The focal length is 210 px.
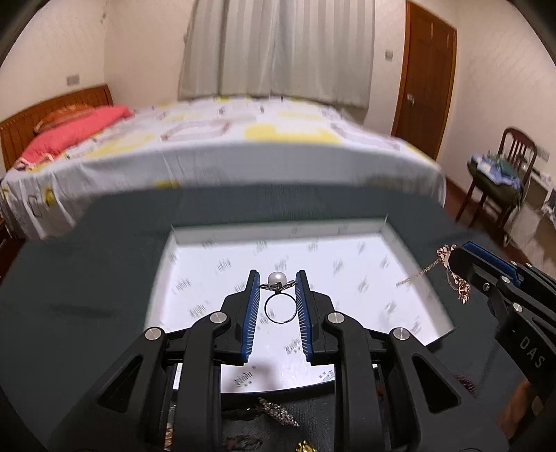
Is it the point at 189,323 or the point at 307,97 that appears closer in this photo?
the point at 189,323

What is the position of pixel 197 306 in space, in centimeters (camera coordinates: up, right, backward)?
(-9.1, -9.0, -21.6)

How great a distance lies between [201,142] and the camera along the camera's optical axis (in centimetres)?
48.9

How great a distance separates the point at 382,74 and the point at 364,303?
214.6 cm

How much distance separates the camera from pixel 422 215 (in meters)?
0.418

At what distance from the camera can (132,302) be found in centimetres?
20.5

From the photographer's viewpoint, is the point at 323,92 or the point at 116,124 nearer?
the point at 116,124

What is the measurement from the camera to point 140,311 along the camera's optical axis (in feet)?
0.650

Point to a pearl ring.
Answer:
(277, 299)

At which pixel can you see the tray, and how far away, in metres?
(278, 229), 0.299 metres

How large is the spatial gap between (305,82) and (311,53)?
0.283 m

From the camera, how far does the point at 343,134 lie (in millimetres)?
617

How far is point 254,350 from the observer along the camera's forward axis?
0.182 metres

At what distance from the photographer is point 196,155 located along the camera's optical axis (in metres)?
0.471

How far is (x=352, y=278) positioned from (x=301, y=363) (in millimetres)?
129

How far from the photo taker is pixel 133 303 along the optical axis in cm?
20.5

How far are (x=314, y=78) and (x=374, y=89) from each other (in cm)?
61.8

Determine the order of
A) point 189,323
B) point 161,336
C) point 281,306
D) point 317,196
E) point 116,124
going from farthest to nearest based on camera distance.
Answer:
point 116,124 → point 317,196 → point 281,306 → point 189,323 → point 161,336

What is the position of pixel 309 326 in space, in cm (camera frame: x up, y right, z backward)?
(-4.0, 1.2, -7.7)
